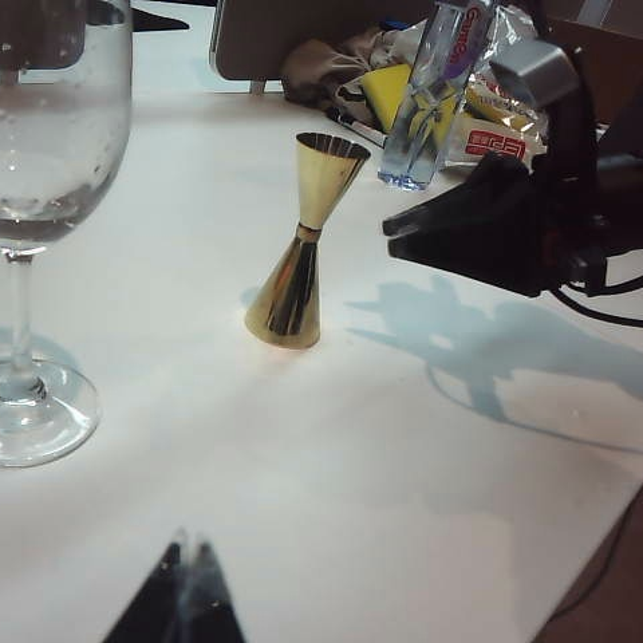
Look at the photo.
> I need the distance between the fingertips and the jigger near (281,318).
About 292 mm straight-line.
